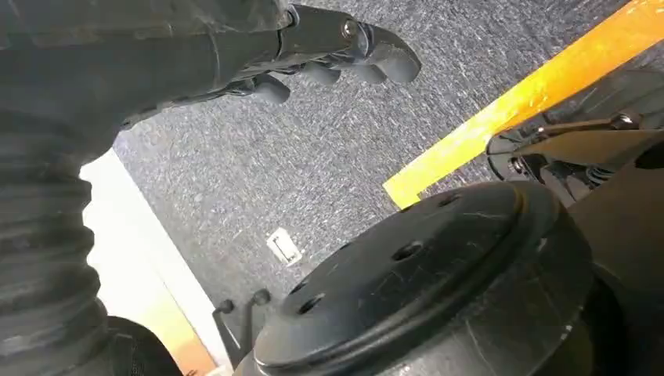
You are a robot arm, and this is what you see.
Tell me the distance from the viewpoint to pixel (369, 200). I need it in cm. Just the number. 15.9
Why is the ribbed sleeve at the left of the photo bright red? It isn't red; it's black.
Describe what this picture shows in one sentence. Black robot parts, including a hand with dark fingers, are seen above a speckled grey floor with a yellow-orange strip across it.
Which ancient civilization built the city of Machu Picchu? The Inca civilization built Machu Picchu.
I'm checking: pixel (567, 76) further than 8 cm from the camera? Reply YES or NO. YES
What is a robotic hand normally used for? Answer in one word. Grasping
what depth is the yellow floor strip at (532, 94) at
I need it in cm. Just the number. 12.1
